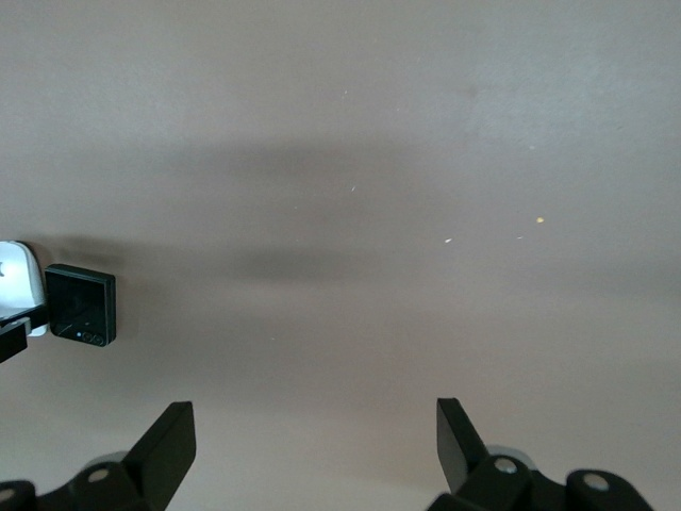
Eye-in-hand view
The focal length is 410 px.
Where along the depth axis is the spot at pixel 310,313, counting from the camera, in centimetres?
Answer: 42.3 centimeters.
Where along the depth axis is the spot at pixel 118,217, counting from the camera, in centimetres?
Answer: 42.4 centimeters.
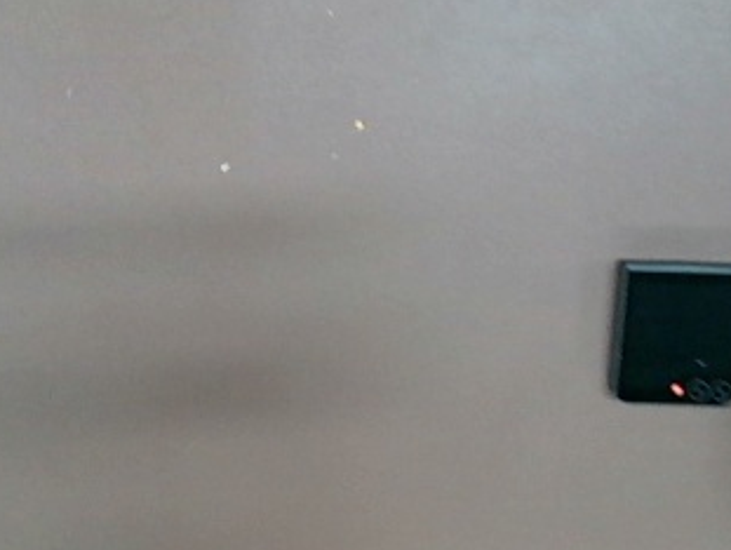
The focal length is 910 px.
Where along the depth axis is the spot at pixel 389,111, counting from the camera, in centimetres?
Answer: 51.9 centimeters.
Where along the depth axis is the spot at pixel 464,548, counting from the camera, in centimetres?
Answer: 56.4 centimeters.
